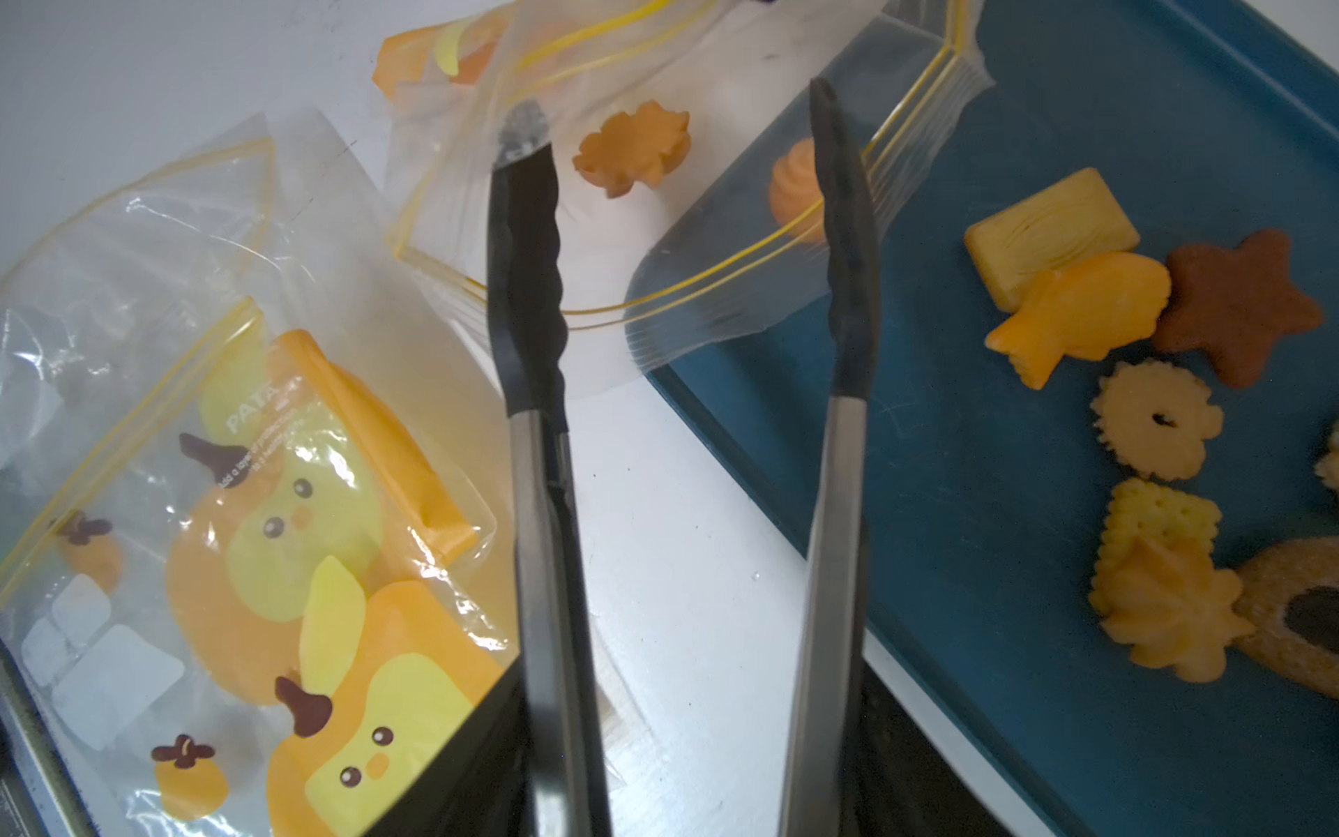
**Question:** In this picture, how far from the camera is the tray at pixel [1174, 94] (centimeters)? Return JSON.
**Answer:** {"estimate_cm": 19.4}

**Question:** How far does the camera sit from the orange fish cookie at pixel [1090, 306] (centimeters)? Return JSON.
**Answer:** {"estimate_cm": 17.4}

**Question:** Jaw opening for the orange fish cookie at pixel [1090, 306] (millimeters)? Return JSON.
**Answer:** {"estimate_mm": 36}

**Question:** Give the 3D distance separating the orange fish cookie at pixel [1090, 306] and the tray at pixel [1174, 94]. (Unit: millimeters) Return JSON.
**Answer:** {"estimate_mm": 104}

